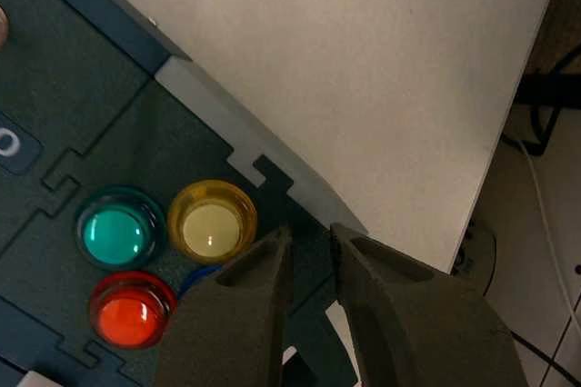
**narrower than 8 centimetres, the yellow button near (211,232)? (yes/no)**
Yes

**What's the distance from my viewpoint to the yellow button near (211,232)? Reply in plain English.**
I'd say 14.1 centimetres.

